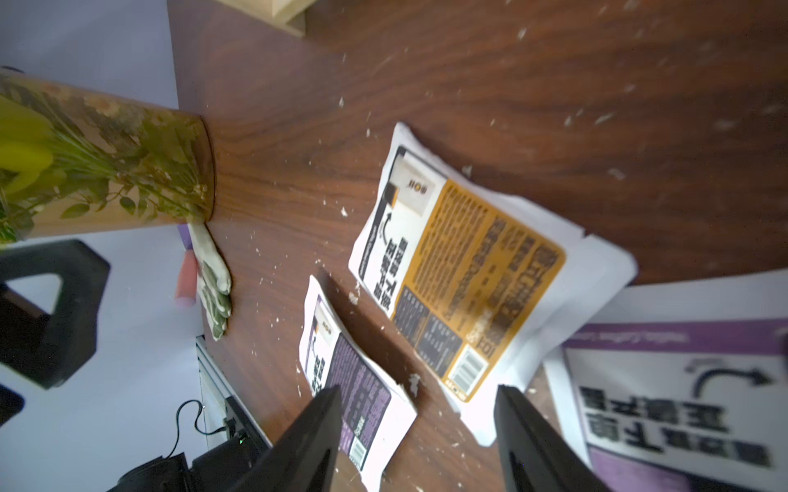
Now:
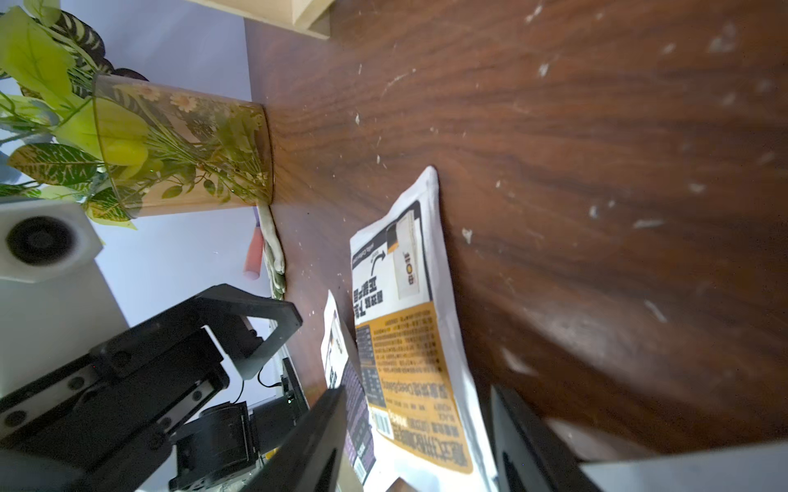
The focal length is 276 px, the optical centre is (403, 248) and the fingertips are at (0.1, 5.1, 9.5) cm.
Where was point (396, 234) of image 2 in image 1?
[393, 185]
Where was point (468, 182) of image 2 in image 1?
[465, 128]
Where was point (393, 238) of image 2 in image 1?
[392, 190]
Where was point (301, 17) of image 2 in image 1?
[282, 11]
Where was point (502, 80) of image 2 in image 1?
[490, 45]
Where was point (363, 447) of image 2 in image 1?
[362, 422]
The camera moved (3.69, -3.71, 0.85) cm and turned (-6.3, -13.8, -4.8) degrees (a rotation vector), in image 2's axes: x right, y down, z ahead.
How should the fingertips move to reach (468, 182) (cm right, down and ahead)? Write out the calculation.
Same point in image 1: (465, 128)
Lens distortion: small
With the camera's turn undone = (465, 128) rotated by (6.3, 13.8, 4.8) degrees = (560, 85)
Shift in y = 85 - 182 = -97 px
Pixels from centre = 85 - 248 = -163 px
Depth = (focal length × move down - pixels from centre × move ahead) / shift = (276 × (-3.71) - (-163) × 0.85) / (-97) = (-1023.96 - (-138.55)) / (-97) = -885.41 / (-97) = 9.1 cm
Right of the camera ≈ 2.1 cm
Down from the camera ≈ -2.0 cm
Offset = (right, down, depth) - fingertips = (2.1, -2.0, 9.1) - (0.1, 5.1, 9.5) = (2.0, -7.1, -0.4) cm
Between the fingers? no
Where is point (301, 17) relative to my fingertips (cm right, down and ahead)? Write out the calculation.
Same point in image 1: (282, 11)
Lens distortion: small
With the camera's turn undone = (282, 11) rotated by (6.3, 13.8, 4.8) degrees = (368, -35)
Shift in x = 368 - 301 = 67 px
Pixels from centre = 368 - 403 = -35 px
Depth = (focal length × move right - pixels from centre × move ahead) / shift = (276 × 3.69 - (-35) × 0.85) / 67 = (1018.44 - (-29.75)) / 67 = 1048.19 / 67 = 15.6 cm
Right of the camera ≈ -5.9 cm
Down from the camera ≈ -12.2 cm
Offset = (right, down, depth) - fingertips = (-5.9, -12.2, 15.6) - (0.1, 5.1, 9.5) = (-6.0, -17.3, 6.1) cm
Between the fingers? no
